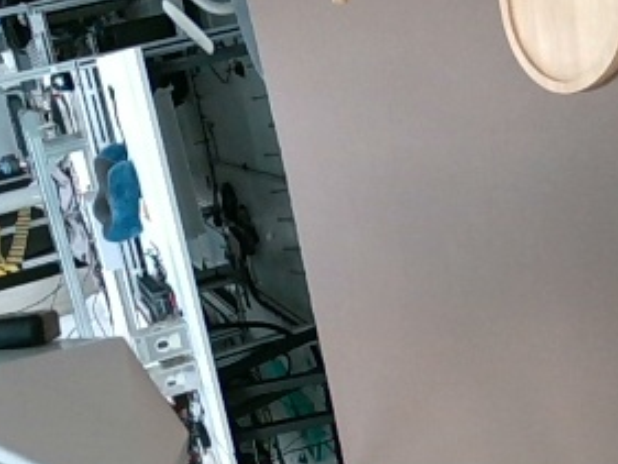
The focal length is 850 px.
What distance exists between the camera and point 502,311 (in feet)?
2.90

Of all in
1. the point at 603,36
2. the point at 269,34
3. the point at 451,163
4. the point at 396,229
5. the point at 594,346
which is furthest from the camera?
the point at 269,34

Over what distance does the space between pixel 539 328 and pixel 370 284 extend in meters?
0.39

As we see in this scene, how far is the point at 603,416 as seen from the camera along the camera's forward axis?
2.533 feet

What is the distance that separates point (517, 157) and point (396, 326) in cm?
41.5

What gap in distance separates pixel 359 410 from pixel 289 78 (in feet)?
1.79

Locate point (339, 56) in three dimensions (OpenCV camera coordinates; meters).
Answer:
(0.036, -0.219, 1.087)

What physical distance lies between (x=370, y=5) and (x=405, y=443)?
618 mm

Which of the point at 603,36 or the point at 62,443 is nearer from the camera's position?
the point at 62,443

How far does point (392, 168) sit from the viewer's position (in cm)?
103.7

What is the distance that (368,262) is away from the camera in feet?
3.88

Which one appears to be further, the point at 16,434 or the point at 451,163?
the point at 451,163

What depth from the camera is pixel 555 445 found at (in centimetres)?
85.8

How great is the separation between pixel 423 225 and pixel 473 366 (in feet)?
0.56

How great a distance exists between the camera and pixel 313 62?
1178 mm

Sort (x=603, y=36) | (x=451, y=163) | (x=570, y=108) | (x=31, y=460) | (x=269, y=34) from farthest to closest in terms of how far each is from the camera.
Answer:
(x=269, y=34) → (x=451, y=163) → (x=570, y=108) → (x=603, y=36) → (x=31, y=460)

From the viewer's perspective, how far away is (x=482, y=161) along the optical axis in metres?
0.85

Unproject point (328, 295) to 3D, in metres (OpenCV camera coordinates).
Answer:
(0.030, 0.104, 1.382)

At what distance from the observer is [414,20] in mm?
897

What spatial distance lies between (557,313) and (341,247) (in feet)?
1.66

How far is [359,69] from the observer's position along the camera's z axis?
3.442 ft

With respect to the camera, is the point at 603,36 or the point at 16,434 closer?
the point at 16,434

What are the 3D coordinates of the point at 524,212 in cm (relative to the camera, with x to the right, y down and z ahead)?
(19.5, -1.7, 80.5)
